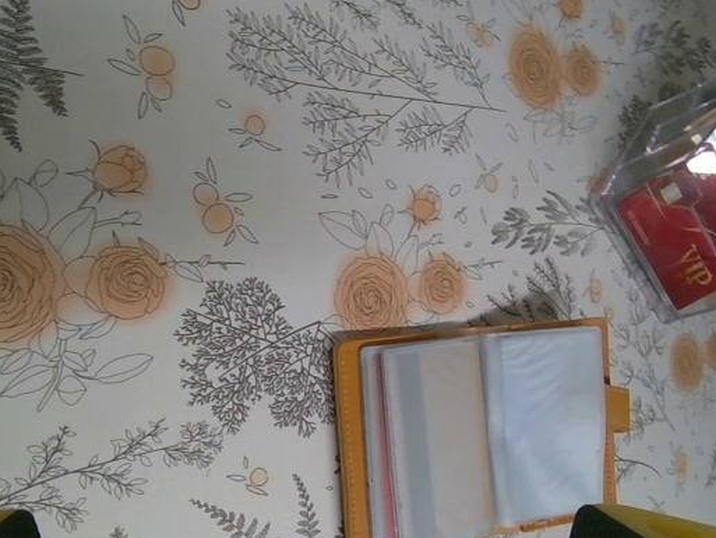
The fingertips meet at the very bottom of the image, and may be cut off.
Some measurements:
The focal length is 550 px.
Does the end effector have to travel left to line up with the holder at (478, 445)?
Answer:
No.
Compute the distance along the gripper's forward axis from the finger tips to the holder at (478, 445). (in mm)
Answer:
About 138 mm.
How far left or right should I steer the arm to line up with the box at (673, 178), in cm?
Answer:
21 cm to the right.
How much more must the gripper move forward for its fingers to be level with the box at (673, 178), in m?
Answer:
About 0.24 m.
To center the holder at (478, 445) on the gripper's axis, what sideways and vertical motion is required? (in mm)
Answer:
85 mm to the right; 87 mm down.
